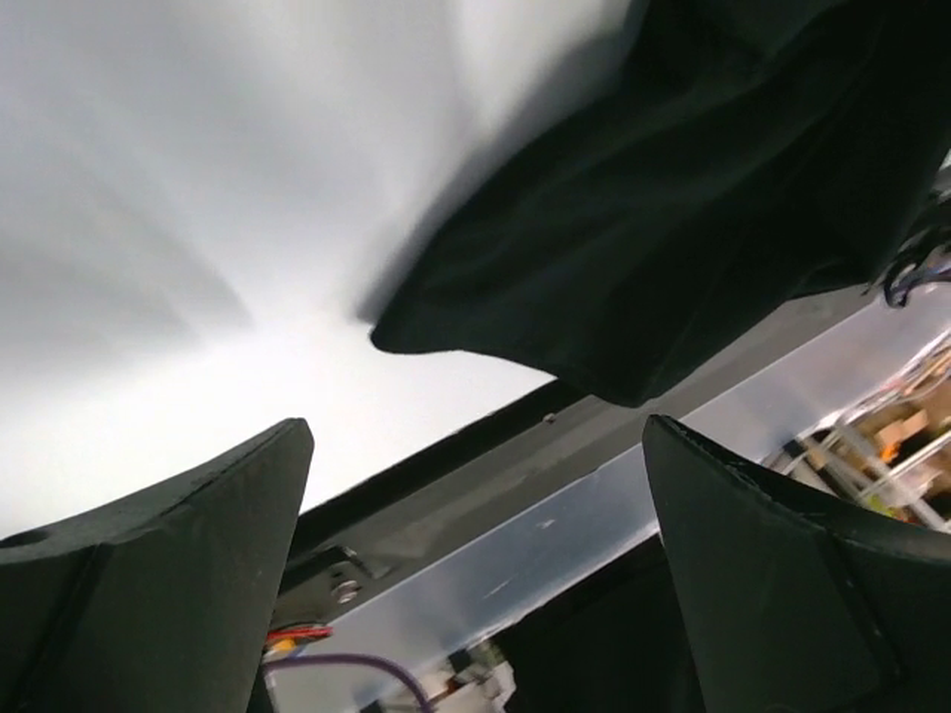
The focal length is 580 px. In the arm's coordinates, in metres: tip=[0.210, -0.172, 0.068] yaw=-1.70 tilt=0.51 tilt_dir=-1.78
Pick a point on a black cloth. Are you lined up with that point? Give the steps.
Black cloth: at (751, 171)
Going straight down, the gripper lands at: (378, 279)
Error right in the image ≈ 0.139 m
Error up in the image ≈ 0.004 m
Image right, in the arm's axes = (cos(yaw), sin(yaw)) = (cos(-1.70), sin(-1.70)) = (-0.129, -0.992)
Image up, in the arm's axes = (-sin(yaw), cos(yaw)) = (0.992, -0.129)
Move = error right × image right + error up × image up = 0.139 × (-0.129, -0.992) + 0.004 × (0.992, -0.129) = (-0.014, -0.138) m
Goal = tip + move = (0.210, -0.172) + (-0.014, -0.138) = (0.196, -0.310) m
Distance to move = √((-0.014)² + (-0.138)²) = 0.139 m
Lined up (within 0.02 m)? 0.139 ≥ 0.02, so no
